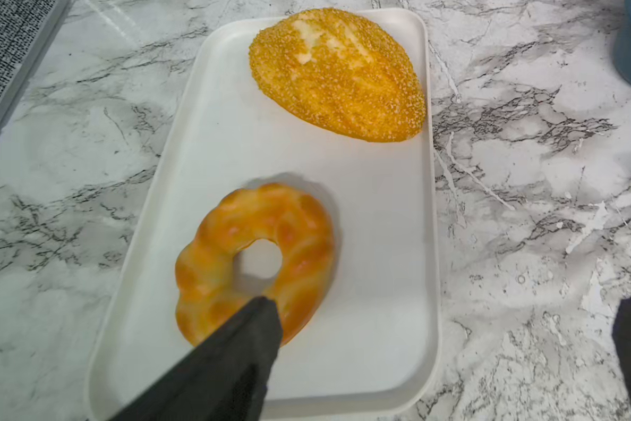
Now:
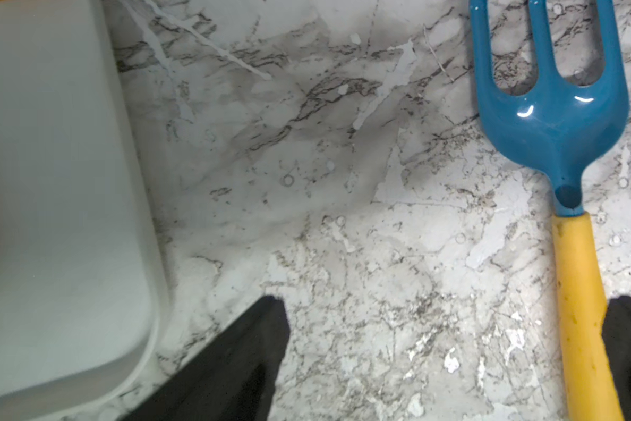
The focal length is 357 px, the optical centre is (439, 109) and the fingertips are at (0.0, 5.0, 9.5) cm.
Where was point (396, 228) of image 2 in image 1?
[597, 334]
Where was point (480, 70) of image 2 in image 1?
out of view
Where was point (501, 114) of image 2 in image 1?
out of view
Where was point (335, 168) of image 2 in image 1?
[553, 277]
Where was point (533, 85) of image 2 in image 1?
out of view
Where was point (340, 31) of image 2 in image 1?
[558, 189]
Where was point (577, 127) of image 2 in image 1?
out of view
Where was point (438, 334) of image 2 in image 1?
out of view
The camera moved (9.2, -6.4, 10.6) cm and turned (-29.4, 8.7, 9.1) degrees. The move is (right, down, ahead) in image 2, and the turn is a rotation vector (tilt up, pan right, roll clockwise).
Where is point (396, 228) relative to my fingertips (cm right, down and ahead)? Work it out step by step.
In image 1: (597, 334)
Lens distortion: small
Without the rotation = (597, 334) rotated by (29.4, -8.7, -9.1) degrees = (532, 104)
Shift in x = 532 − 396 = 136 px
Pixels from centre = 532 − 439 = 93 px
Depth = (focal length × move right − pixels from centre × move ahead) ÷ shift = (357 × 9.2 − 93 × 10.6) ÷ 136 = (3284.4 − 985.8) ÷ 136 = 2298.6 ÷ 136 = 16.9 cm
Right of the camera ≈ -2.0 cm
Down from the camera ≈ 5.2 cm
Offset = (right, down, depth) − fingertips = (-2.0, 5.2, 16.9) − (0.0, 5.0, 9.5) = (-2.0, 0.2, 7.4) cm
Is that point where the fingertips would close? no
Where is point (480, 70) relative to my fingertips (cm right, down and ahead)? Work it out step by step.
In image 1: out of view, so can't triangulate
Estimated depth ≈ 16.4 cm
Right of the camera = (x − centre x) × depth ÷ focal length = (480 − 439) × 16.4 ÷ 357 = 1.9 cm
Down from the camera = (y − centre y) × depth ÷ focal length = (70 − 109) × 16.4 ÷ 357 = -1.8 cm
Offset = (right, down, depth) − fingertips = (1.9, -1.8, 16.4) − (0.0, 5.0, 9.5) = (1.9, -6.8, 6.9) cm
Is that point where the fingertips would close? no
